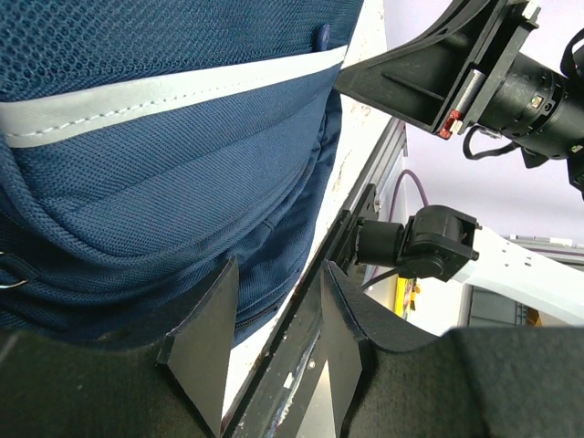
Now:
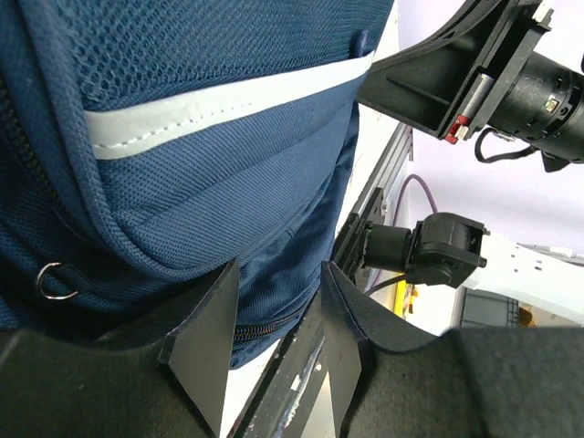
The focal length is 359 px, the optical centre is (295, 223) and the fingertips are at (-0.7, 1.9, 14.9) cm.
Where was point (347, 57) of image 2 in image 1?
[308, 50]
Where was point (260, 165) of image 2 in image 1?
[209, 157]
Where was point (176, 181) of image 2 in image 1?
[106, 169]
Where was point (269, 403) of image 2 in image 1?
[260, 401]
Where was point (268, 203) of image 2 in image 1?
[223, 195]
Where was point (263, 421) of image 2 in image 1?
[254, 419]
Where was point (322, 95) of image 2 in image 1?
[276, 88]
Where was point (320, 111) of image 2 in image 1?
[276, 104]
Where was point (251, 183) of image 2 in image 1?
[200, 174]
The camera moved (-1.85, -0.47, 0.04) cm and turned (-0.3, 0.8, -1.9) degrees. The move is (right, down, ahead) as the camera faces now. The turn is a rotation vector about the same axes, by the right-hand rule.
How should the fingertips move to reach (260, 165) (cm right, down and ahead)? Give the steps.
Same point in image 1: (209, 157)
Lens distortion: small
Without the rotation = (209, 157) rotated by (0.3, -0.8, 1.9) degrees = (206, 152)
Shift in x = 206 - 260 = -54 px
Pixels from centre = 206 - 295 = -89 px
Depth = (focal length * move right - pixels from centre * move ahead) / shift = (359 * (-1.85) - (-89) * 0.04) / (-54) = (-664.15 - (-3.56)) / (-54) = -660.59 / (-54) = 12.2 cm
Right of the camera = (x - centre x) * depth / focal length = (260 - 295) * 12.2 / 359 = -1.2 cm
Down from the camera = (y - centre y) * depth / focal length = (165 - 223) * 12.2 / 359 = -2.0 cm
From the fingertips = (right, down, depth) - fingertips = (-1.2, -2.0, 12.2) - (-0.7, 1.9, 14.9) = (-0.5, -3.9, -2.7) cm
Would closing now pinch that exact spot? no
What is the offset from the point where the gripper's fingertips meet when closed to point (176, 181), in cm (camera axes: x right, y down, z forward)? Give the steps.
Same point in image 1: (106, 169)
Lens distortion: small
Without the rotation = (106, 169) rotated by (0.3, -0.8, 1.9) degrees = (101, 160)
Shift in x = 101 - 176 = -75 px
Pixels from centre = 101 - 295 = -194 px
Depth = (focal length * move right - pixels from centre * move ahead) / shift = (359 * (-1.85) - (-194) * 0.04) / (-75) = (-664.15 - (-7.76)) / (-75) = -656.39 / (-75) = 8.8 cm
Right of the camera = (x - centre x) * depth / focal length = (176 - 295) * 8.8 / 359 = -2.9 cm
Down from the camera = (y - centre y) * depth / focal length = (181 - 223) * 8.8 / 359 = -1.0 cm
From the fingertips = (right, down, depth) - fingertips = (-2.9, -1.0, 8.8) - (-0.7, 1.9, 14.9) = (-2.2, -2.9, -6.1) cm
Would closing now pinch that exact spot? no
